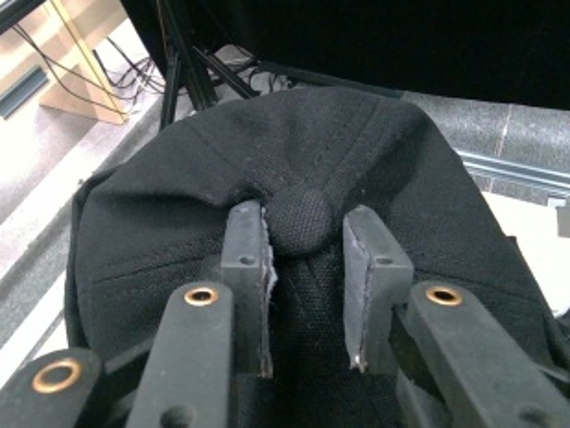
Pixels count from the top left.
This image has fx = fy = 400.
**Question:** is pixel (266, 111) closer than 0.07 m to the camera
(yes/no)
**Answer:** No.

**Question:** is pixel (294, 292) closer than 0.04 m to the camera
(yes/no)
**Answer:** No.

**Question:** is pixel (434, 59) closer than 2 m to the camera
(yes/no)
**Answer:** Yes.

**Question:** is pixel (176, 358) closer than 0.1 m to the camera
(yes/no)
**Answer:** Yes.

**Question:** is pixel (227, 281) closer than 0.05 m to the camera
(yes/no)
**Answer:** No.

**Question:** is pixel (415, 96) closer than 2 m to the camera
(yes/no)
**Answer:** Yes.

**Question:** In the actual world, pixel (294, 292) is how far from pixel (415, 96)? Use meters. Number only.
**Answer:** 1.58

